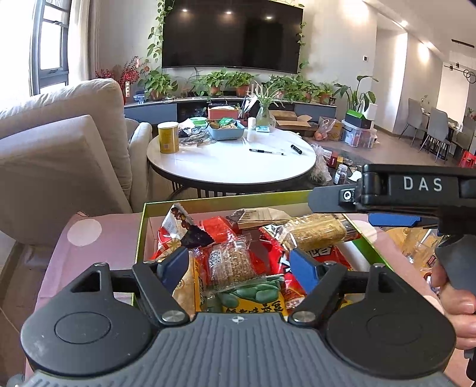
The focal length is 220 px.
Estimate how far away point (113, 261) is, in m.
0.28
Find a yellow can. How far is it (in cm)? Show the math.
Location: (168, 137)
Edges: (167, 121), (169, 154)
Span in the image = sqrt((169 - 167)^2 + (154 - 121)^2) = 33 px
Actual span ≈ 13.1 cm
Depth = focal length * actual span / span in the image = 220 * 13.1 / 33 = 87.3 cm
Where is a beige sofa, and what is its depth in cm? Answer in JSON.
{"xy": [59, 155], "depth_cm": 31.1}
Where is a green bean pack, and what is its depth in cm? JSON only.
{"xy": [255, 293], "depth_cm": 18.7}
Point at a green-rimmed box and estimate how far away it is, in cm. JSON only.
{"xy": [208, 200], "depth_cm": 30.5}
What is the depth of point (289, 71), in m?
2.33
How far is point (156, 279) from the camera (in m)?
0.08
